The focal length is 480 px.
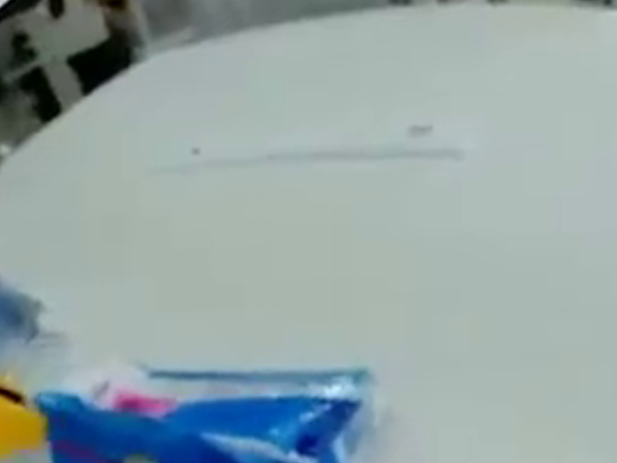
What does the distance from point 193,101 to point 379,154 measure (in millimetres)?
336

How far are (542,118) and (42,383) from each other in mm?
385

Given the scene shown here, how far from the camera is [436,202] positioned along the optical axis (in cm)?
27.3

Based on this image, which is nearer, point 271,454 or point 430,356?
point 271,454

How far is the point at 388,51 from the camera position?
22.45 inches

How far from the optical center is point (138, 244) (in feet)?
1.057

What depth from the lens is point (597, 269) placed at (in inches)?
7.92

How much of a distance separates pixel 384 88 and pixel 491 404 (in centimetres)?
35.9

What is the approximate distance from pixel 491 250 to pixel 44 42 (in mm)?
3843

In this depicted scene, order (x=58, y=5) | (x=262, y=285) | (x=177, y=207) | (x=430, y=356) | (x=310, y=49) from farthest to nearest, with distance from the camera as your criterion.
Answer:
1. (x=58, y=5)
2. (x=310, y=49)
3. (x=177, y=207)
4. (x=262, y=285)
5. (x=430, y=356)

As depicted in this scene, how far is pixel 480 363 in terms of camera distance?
176mm

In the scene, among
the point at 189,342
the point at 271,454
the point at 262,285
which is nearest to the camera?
the point at 271,454

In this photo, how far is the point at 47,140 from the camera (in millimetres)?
725

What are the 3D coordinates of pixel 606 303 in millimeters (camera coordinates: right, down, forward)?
(131, 25, 183)

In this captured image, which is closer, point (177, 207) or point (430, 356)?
point (430, 356)

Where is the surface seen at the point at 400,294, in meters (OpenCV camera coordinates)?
(0.042, 0.028, 0.218)

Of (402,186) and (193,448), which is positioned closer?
(193,448)

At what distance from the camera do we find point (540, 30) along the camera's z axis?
1.863ft

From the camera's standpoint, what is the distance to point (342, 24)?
2.620ft

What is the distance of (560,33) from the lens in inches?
21.84

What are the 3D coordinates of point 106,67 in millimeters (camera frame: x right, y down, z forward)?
(-1450, -1276, 3247)

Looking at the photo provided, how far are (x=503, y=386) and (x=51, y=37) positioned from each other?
151.26 inches

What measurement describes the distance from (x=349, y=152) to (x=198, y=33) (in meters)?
0.876
